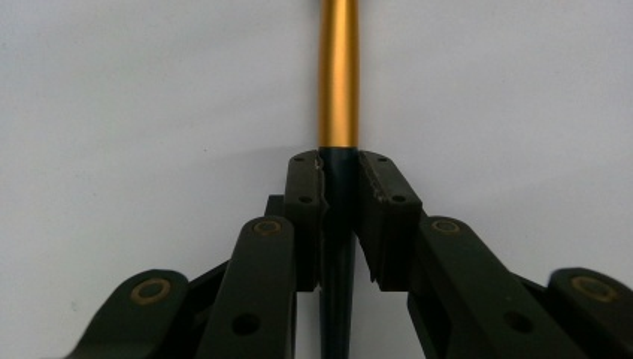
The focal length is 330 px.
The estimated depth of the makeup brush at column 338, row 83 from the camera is 0.086 metres.
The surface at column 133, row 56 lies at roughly 0.106 metres from the camera.
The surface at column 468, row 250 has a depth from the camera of 0.064 metres.
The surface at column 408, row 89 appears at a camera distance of 0.108 metres.
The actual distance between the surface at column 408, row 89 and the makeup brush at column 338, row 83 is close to 0.034 metres.
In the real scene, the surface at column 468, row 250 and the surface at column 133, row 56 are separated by 0.114 metres, point to point.
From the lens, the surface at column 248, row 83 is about 0.107 metres away.
